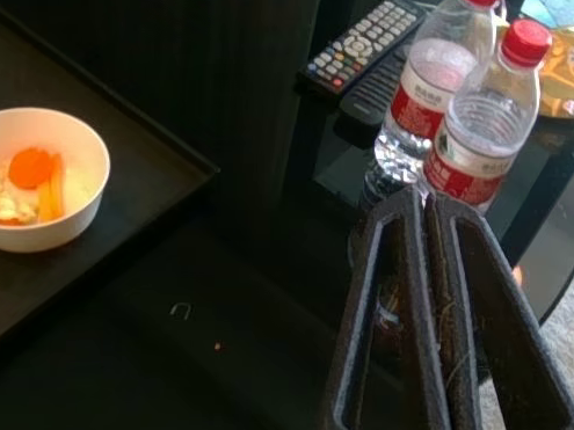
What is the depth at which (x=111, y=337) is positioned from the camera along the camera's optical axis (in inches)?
21.70

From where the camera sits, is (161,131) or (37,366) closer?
(37,366)

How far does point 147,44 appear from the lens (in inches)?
29.91

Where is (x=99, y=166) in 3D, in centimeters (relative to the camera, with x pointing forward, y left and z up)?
(59.7, 14.3, 3.7)

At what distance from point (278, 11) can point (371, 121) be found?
19.3 centimetres

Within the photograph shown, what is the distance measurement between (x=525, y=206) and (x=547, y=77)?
0.157 meters

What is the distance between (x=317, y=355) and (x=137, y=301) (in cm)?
14.1

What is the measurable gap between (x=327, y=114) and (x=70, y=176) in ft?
0.829

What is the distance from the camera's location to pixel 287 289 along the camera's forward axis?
59.9cm

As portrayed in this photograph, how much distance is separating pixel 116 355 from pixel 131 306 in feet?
0.138

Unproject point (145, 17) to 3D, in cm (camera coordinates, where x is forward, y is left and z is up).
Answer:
(78.5, 14.1, 19.9)

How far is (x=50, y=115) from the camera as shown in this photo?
0.616 metres

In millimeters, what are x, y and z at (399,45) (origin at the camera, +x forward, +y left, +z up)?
(794, -121, 179)

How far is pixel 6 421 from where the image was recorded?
0.503 m

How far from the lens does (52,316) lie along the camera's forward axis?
1.828 ft

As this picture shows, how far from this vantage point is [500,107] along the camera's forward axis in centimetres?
53.5

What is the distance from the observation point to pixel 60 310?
562 mm

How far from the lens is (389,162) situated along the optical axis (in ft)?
2.194

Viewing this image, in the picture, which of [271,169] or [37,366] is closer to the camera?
[37,366]

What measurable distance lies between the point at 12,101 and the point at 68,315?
0.734 ft
